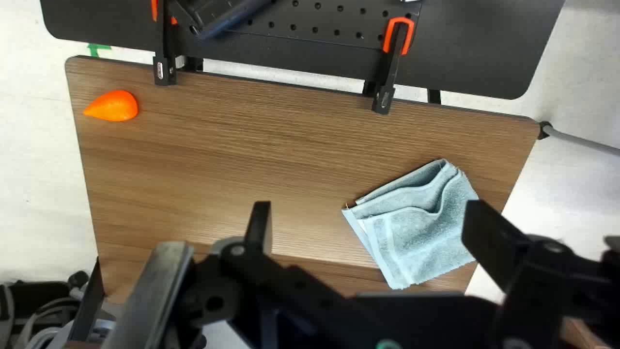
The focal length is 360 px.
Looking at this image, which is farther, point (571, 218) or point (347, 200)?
point (571, 218)

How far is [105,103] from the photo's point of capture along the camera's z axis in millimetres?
460

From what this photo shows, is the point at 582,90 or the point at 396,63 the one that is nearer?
the point at 396,63

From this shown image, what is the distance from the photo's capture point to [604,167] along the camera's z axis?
3.809ft

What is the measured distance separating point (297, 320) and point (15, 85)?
5.031ft

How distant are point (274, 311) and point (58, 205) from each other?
1663 mm

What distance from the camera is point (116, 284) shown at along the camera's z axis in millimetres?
651

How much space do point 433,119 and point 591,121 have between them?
950 millimetres

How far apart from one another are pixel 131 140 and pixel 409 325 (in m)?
0.512

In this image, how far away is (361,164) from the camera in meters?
0.507

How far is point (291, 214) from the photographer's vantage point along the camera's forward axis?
0.555 metres

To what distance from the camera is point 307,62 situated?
17.33 inches

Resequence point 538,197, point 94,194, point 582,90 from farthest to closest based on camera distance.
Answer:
point 538,197 → point 582,90 → point 94,194

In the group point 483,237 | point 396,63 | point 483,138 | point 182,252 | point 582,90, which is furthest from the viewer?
point 582,90

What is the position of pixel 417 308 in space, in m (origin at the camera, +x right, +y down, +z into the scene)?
(0.027, 0.034, 0.091)

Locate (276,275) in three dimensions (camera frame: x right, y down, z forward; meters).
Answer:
(-0.009, 0.026, 0.094)

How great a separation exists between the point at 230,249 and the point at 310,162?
1.313 ft

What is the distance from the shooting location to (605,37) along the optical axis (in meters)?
0.986

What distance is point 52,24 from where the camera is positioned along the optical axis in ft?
1.457

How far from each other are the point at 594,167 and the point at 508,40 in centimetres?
102.8

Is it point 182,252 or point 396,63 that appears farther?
point 396,63

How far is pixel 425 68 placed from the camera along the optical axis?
0.437 meters

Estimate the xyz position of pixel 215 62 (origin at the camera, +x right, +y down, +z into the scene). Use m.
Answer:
(-0.124, -0.149, 0.465)
